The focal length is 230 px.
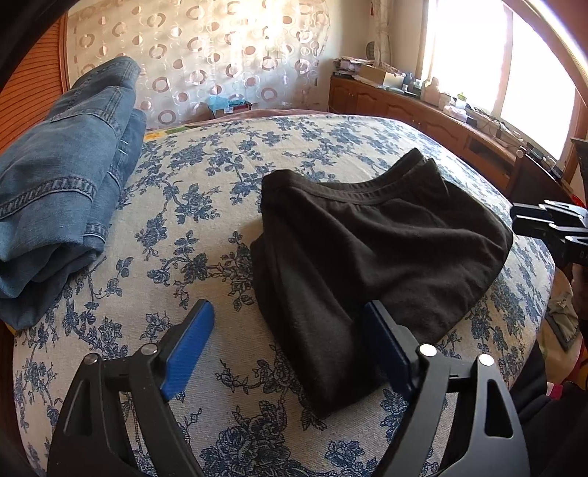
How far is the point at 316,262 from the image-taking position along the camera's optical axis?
12.1cm

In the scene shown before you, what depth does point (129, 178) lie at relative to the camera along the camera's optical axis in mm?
212

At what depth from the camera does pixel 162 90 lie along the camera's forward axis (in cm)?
129.4

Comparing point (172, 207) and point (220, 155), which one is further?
point (220, 155)

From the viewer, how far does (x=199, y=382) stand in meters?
0.09

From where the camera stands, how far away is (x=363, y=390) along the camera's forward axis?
0.283 ft

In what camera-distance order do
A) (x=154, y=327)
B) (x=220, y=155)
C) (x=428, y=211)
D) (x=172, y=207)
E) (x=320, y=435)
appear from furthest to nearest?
1. (x=220, y=155)
2. (x=172, y=207)
3. (x=428, y=211)
4. (x=154, y=327)
5. (x=320, y=435)

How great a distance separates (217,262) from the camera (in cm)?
14.2

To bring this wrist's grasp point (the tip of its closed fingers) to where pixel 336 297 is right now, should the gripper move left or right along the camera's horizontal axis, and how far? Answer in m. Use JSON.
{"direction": "right", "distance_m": 0.025}

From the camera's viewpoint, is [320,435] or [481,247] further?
[481,247]

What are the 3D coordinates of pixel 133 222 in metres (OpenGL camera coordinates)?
(-0.134, 0.021, -0.163)

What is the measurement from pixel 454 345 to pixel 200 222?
0.20 meters

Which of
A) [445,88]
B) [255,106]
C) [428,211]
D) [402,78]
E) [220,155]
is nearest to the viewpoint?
[428,211]

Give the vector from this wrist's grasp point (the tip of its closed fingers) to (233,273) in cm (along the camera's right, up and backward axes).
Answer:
(-3.3, 1.8, -0.6)

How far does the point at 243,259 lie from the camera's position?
0.14m

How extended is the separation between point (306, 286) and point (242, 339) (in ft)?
0.14

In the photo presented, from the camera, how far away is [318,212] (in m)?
0.12

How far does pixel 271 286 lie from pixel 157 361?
0.07 m

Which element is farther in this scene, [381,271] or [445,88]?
[445,88]

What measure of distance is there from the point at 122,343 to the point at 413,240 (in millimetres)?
188

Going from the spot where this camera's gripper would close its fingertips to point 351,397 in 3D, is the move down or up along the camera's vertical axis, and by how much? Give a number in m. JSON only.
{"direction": "down", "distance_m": 0.034}

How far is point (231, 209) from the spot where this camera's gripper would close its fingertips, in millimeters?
92

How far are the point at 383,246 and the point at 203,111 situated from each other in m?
2.01

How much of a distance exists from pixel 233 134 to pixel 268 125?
0.06 m

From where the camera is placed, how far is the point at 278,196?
0.13 metres

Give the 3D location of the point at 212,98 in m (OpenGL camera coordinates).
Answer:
(-0.633, 1.243, -1.537)

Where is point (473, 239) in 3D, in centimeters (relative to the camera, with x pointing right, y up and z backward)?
(13.6, 0.6, -12.7)
